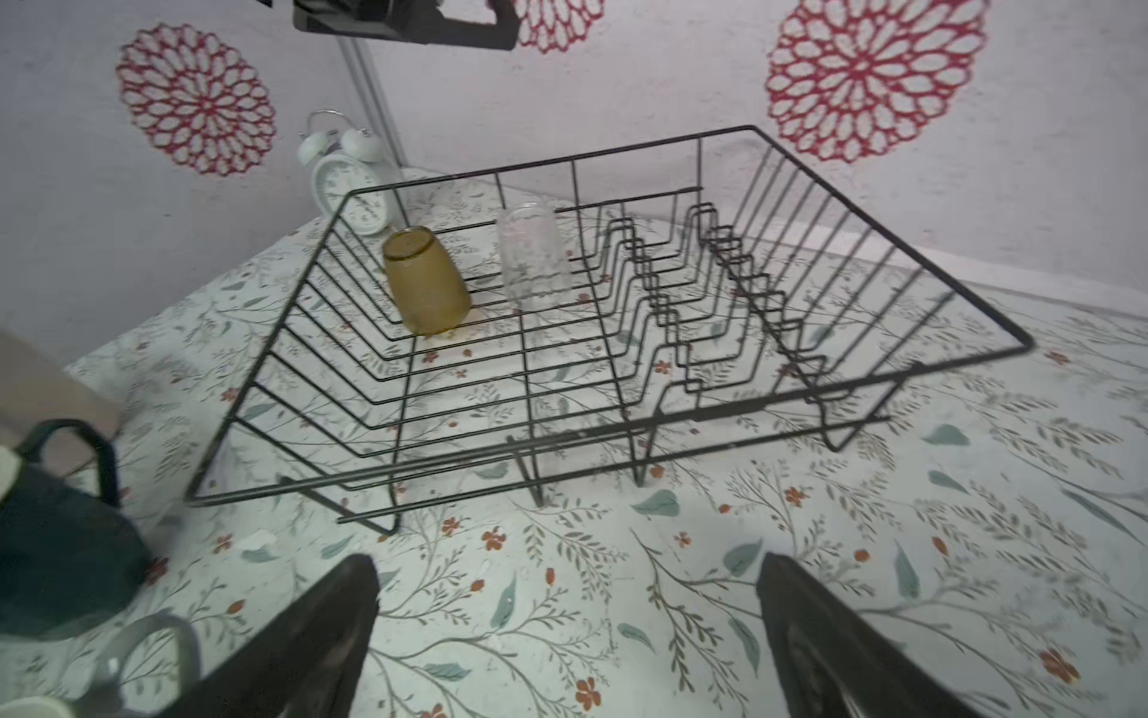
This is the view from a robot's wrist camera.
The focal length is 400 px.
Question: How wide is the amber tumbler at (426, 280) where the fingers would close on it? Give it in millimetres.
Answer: About 66 mm.

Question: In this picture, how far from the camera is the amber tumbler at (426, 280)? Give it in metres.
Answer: 0.376 m.

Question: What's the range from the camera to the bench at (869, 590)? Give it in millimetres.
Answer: It's about 247 mm away.

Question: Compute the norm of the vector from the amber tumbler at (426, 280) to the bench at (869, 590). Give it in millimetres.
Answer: They're about 398 mm apart.

